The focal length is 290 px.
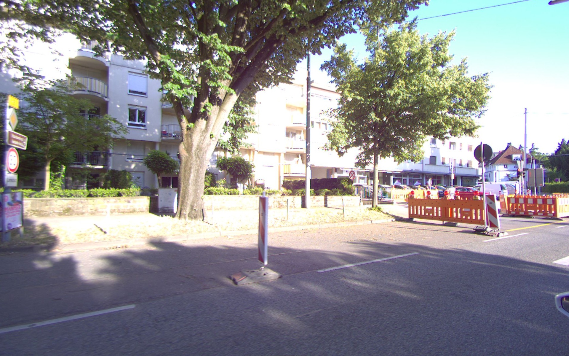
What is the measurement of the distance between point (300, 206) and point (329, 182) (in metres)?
5.27

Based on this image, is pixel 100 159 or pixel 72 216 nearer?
pixel 72 216

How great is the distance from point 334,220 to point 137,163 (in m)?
19.8

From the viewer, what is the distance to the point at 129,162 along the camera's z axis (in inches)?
970

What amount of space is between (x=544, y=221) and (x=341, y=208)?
858cm

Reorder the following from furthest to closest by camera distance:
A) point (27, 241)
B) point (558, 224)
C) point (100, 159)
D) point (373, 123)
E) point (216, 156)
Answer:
1. point (216, 156)
2. point (100, 159)
3. point (373, 123)
4. point (558, 224)
5. point (27, 241)

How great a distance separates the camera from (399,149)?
1760cm

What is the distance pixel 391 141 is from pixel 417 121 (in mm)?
1758

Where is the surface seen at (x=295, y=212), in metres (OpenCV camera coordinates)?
(0.41, 1.42, 13.30)

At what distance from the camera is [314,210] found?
14.1m

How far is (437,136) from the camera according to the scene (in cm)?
1429

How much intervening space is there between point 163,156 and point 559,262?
22.4 m

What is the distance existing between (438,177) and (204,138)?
4839 centimetres

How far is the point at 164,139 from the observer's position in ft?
85.8

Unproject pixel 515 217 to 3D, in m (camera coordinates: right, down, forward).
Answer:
(11.43, 1.76, 14.57)

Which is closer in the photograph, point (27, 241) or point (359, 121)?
point (27, 241)

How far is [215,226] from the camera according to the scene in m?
9.68

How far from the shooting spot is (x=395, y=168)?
4108 centimetres

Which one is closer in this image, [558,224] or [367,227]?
[367,227]

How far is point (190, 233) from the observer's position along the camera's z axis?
881 cm

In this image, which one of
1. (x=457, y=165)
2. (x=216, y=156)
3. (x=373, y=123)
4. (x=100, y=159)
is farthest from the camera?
(x=457, y=165)

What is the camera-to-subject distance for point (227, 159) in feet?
83.6

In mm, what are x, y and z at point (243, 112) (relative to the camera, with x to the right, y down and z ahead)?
(-1794, -2685, 12116)
